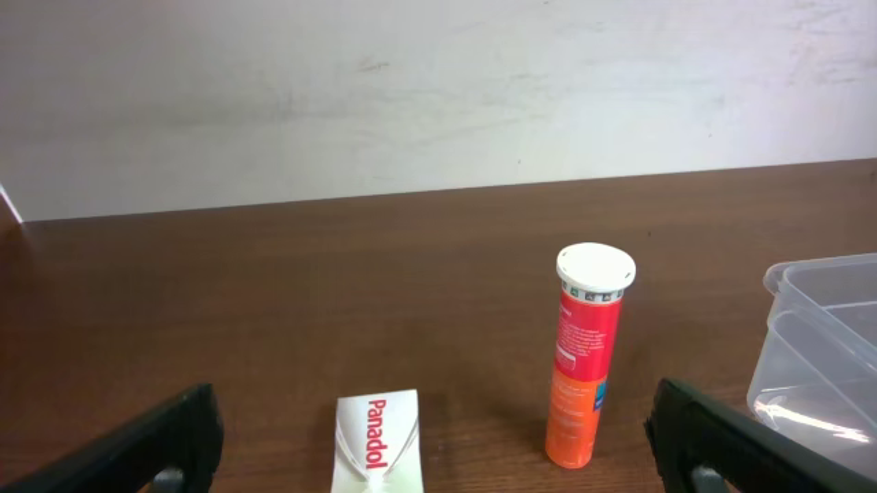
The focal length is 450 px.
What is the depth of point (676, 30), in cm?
54.3
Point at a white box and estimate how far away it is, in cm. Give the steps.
Location: (376, 418)
Edges: (336, 441), (418, 441)
Apparent size = 418 − 336 = 82 px
Physical size ≈ 4.7 cm
Distance from the camera = focal length × physical size / apparent size = 450 × 4.7 / 82 = 25.8 cm
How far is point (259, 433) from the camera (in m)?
0.293
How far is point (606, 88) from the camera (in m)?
0.573
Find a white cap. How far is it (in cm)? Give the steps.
Location: (595, 266)
Edges: (557, 267), (635, 267)
Apparent size = 635 − 557 = 78 px
Physical size ≈ 3.5 cm
Distance from the camera = focal length × physical size / apparent size = 450 × 3.5 / 78 = 20.2 cm
